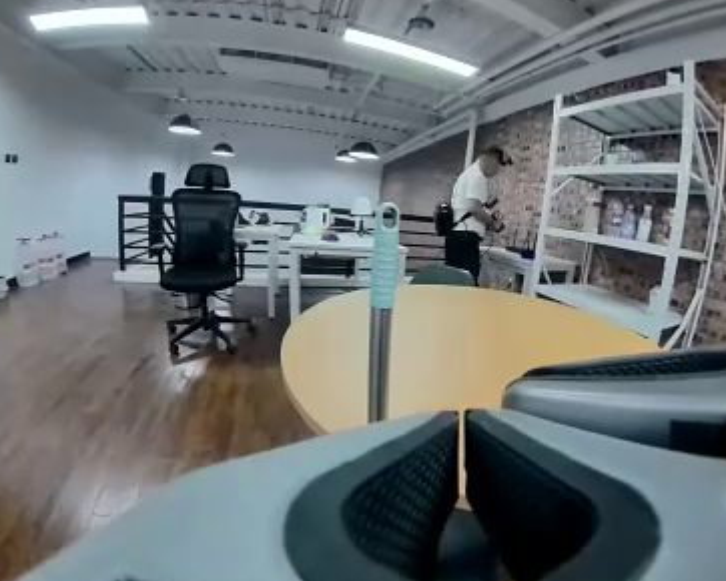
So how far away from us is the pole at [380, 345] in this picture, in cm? 29.3 cm
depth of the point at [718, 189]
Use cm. 89.1 cm
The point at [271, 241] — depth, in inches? 101.9 in
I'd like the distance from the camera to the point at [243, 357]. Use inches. 82.0 in
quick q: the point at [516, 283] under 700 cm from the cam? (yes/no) yes
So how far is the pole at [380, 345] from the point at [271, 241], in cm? 246.7 cm
